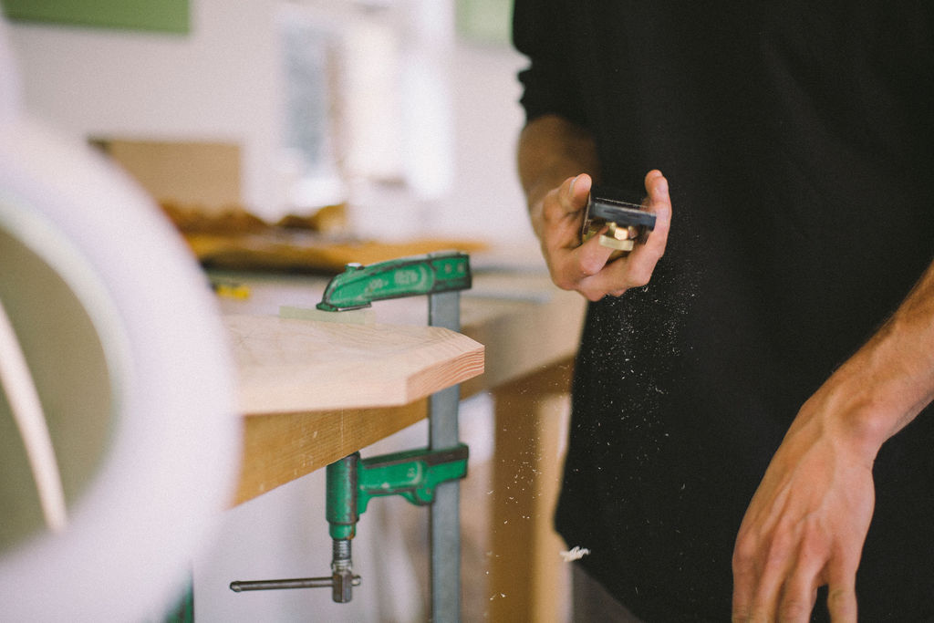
**When you look at this photo, can you tell me which of the two, the wooden board located at column 343, row 364 or the green clamp located at column 396, row 279, is positioned farther away from the camera that took it?**
green clamp

**How much distance separates the camera from pixel column 397, row 467, in m? Digits only.**
1.131

**Depth reading at pixel column 629, row 154, in m? Digits only.**
1.159

**In this photo, does pixel column 95, row 221 lie less than 1.5 metres from the point the shot was taken from?**
Yes

**I want to know how far pixel column 34, row 390 is from the camera. (in m) Digits only.**
0.776

